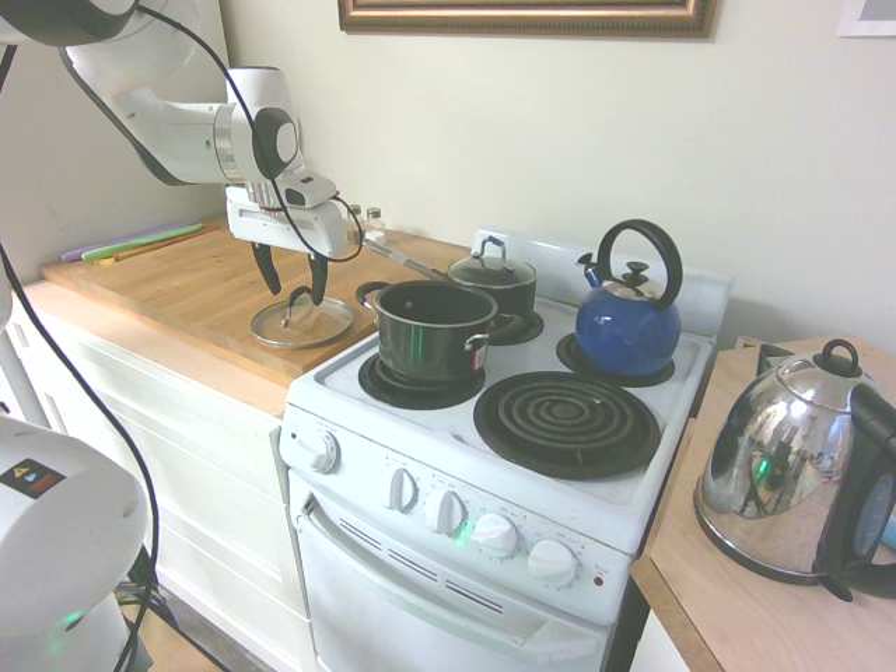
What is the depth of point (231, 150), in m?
0.654
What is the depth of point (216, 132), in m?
0.649
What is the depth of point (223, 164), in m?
0.665
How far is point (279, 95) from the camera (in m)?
0.719
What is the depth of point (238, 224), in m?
0.865
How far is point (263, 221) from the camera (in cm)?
83.8
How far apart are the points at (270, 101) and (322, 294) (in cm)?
30.3
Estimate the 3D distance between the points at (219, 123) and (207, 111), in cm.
2.7
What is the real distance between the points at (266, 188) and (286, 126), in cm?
10.8
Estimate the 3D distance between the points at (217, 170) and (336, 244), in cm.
19.4
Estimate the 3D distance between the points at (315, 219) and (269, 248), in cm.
14.8
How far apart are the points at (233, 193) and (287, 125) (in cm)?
19.7
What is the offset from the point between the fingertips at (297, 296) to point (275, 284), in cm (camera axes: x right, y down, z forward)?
-3.8, -1.9, 0.3
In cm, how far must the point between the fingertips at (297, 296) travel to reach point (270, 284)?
4.7
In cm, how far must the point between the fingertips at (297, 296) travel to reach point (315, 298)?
5.0
